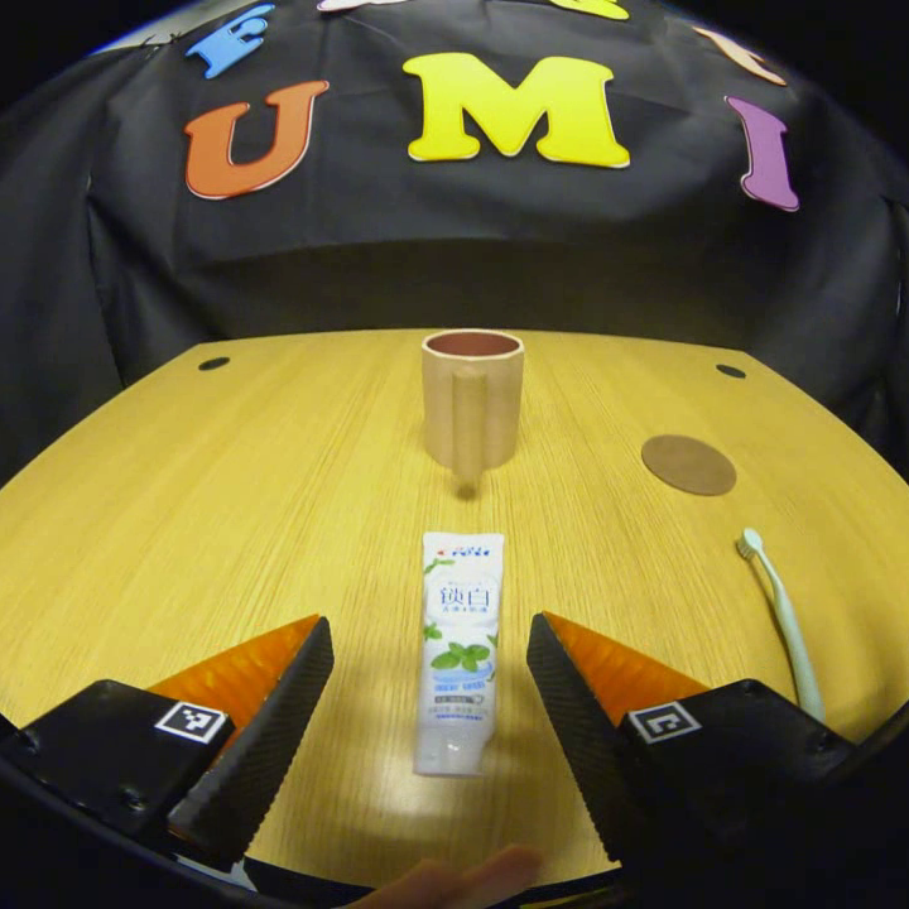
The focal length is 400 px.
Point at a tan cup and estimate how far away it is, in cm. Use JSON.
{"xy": [471, 398], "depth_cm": 24.5}
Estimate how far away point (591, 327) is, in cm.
58.8
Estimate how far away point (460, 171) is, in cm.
45.0
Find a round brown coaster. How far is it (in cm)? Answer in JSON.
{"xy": [688, 465], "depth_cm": 29.9}
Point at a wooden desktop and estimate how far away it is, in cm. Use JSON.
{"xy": [240, 505], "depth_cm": 27.0}
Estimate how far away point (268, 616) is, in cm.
19.6
